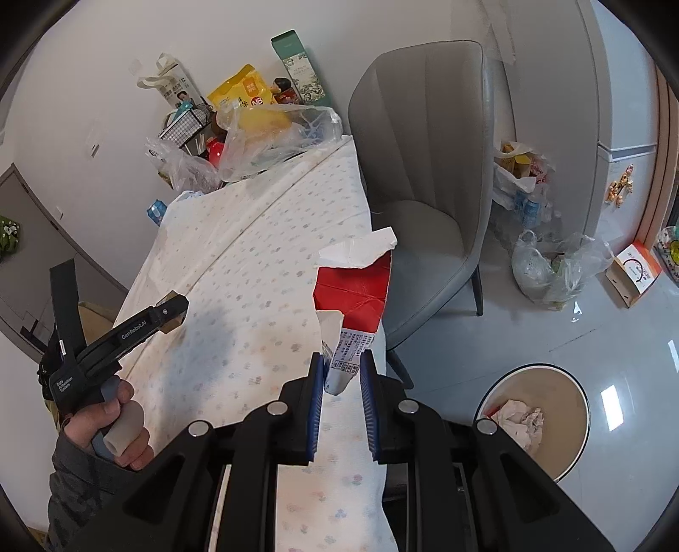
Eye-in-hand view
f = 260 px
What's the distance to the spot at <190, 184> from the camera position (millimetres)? 643 mm
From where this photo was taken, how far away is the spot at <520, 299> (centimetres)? 84 cm
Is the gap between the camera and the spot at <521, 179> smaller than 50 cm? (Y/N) N
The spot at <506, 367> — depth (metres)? 0.73 m
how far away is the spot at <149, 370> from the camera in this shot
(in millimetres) 310 mm
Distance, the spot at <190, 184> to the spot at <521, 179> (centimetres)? 110 cm
